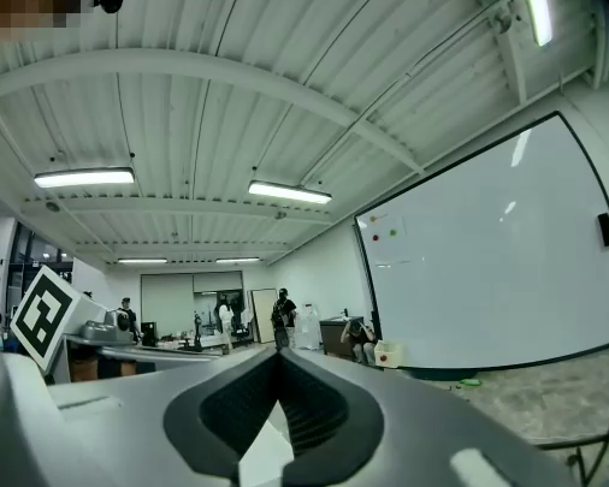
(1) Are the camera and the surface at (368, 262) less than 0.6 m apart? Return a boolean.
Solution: False
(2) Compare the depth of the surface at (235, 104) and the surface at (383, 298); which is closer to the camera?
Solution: surface at (383, 298)
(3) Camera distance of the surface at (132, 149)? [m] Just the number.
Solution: 1.3
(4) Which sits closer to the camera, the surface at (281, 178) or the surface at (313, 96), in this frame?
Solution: surface at (313, 96)
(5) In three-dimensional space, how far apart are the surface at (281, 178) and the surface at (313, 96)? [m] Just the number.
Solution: 1.3
